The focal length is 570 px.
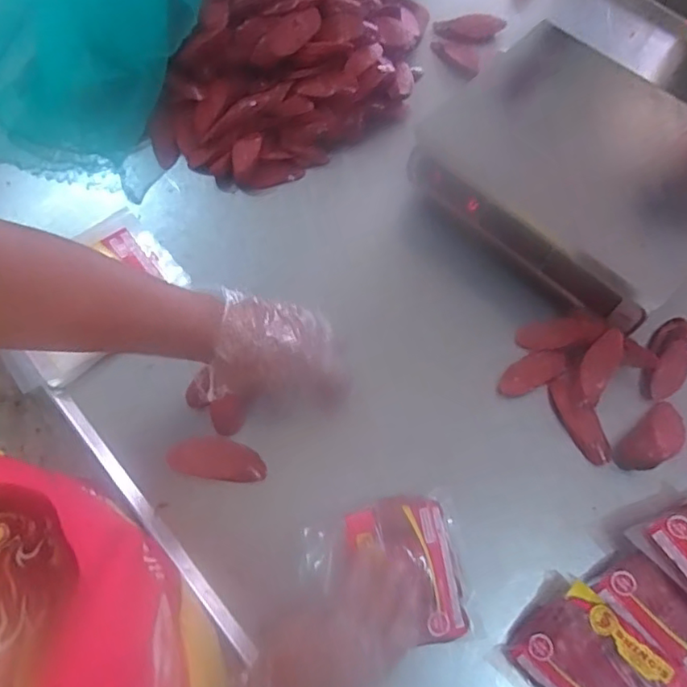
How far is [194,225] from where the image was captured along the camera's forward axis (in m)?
0.793

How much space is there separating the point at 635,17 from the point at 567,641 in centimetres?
94.6

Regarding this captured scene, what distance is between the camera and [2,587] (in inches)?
11.43

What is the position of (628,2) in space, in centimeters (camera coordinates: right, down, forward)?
(47.0, -56.3, 95.5)

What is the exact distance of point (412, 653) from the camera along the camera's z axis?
57.1cm

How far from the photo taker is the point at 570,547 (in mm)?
610

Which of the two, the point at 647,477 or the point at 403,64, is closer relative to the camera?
the point at 647,477

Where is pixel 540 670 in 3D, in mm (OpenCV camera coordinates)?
(183, 304, 537)

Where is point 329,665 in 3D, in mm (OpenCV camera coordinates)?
(-13, 278, 494)

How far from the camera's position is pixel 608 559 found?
1.971 ft

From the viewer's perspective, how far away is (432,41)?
900mm

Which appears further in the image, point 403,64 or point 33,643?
point 403,64

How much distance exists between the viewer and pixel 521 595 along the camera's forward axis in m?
0.586

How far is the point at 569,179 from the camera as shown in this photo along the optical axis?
29.85 inches

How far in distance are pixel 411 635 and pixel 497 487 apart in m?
0.186

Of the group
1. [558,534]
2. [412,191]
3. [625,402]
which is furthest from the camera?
[412,191]

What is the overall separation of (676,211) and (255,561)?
0.647 m

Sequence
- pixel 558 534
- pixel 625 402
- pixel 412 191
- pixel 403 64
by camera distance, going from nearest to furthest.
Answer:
pixel 558 534 → pixel 625 402 → pixel 412 191 → pixel 403 64

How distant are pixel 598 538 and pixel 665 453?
115 millimetres

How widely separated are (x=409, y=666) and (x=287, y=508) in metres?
0.200

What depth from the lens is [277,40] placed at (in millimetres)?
776

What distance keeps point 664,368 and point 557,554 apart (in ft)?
0.806
